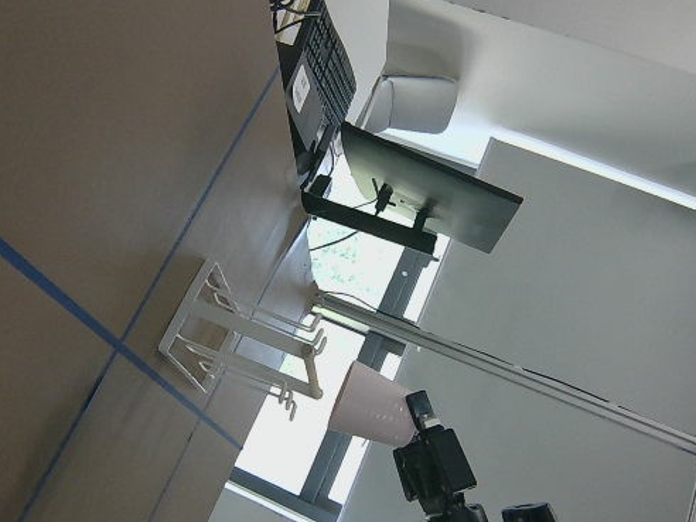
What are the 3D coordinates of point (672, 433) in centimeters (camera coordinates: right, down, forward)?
(67.3, 35.9, 139.3)

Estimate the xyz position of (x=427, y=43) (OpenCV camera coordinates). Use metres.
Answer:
(0.299, -0.821, 2.544)

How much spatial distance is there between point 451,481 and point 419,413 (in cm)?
7.8

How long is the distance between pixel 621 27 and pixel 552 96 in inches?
14.03

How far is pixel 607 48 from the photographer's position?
2.247 m

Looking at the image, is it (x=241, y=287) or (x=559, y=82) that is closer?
(x=241, y=287)

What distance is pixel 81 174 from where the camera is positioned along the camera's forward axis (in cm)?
51.5

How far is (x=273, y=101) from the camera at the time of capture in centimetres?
85.7

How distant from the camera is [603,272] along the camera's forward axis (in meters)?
2.729

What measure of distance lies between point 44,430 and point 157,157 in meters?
0.278

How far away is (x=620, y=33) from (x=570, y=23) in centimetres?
16.1

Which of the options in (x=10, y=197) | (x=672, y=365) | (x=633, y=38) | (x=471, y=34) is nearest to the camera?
(x=10, y=197)

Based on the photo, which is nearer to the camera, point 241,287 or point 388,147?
point 241,287

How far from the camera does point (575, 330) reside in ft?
8.798

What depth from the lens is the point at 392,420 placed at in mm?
715

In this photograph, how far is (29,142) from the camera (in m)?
0.445

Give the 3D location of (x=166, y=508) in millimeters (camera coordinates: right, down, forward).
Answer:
(-296, 403, 1040)

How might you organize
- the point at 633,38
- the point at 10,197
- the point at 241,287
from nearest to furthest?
the point at 10,197
the point at 241,287
the point at 633,38

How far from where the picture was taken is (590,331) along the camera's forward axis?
2677 millimetres

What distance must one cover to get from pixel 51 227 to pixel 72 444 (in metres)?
0.272

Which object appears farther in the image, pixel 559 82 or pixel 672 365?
pixel 672 365

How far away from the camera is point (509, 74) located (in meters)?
2.529

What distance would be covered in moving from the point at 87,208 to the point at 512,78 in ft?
7.400
